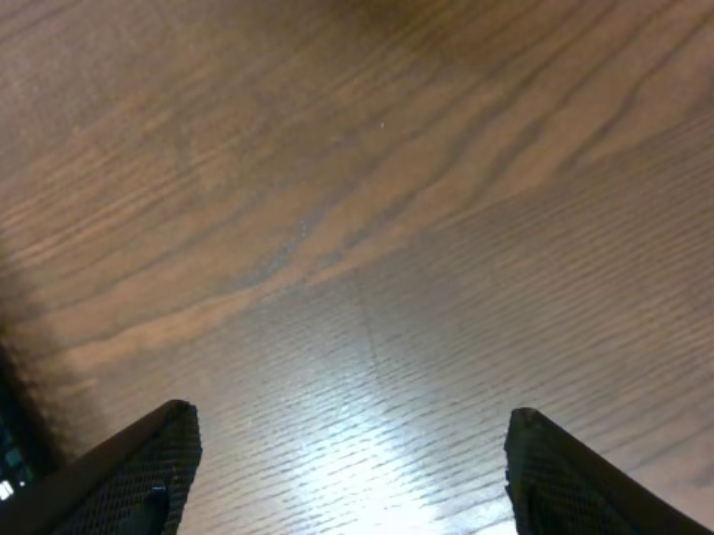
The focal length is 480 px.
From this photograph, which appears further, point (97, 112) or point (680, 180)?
point (97, 112)

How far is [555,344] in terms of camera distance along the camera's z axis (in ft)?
0.827

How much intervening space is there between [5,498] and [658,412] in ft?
1.136

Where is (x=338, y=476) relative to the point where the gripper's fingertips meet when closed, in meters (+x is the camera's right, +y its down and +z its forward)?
(-0.009, 0.085, 0.180)

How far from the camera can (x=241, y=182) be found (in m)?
0.258

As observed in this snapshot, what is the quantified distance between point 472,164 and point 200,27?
0.520ft

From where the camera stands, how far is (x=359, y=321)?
0.261 meters

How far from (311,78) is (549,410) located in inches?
8.45

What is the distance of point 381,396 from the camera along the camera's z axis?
0.266 m

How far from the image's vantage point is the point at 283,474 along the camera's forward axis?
278 millimetres

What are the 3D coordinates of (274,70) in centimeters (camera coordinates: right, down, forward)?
(-4.3, -10.2, 24.8)

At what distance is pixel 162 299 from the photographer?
272 millimetres

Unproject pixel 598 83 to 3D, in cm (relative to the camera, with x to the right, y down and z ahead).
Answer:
(11.7, -8.9, 23.3)

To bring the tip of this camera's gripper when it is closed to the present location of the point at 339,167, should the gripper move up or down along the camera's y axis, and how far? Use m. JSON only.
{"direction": "up", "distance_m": 0.087}

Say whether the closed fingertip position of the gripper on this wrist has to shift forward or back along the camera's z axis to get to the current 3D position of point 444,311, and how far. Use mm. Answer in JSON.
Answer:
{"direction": "forward", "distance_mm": 161}

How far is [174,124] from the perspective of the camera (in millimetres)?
258

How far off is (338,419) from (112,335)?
0.140 m

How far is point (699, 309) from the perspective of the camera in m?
0.242

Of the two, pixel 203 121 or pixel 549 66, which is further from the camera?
pixel 203 121

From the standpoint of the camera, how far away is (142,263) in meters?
0.270

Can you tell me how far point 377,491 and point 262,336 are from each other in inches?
4.30

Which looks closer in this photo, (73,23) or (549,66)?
(549,66)

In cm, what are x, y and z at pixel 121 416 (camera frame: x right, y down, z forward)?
(-14.1, 8.9, 28.4)

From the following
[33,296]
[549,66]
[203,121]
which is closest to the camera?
[549,66]

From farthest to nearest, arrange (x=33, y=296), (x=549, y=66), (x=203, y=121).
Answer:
(x=33, y=296) → (x=203, y=121) → (x=549, y=66)

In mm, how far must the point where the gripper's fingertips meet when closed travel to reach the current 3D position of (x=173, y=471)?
33
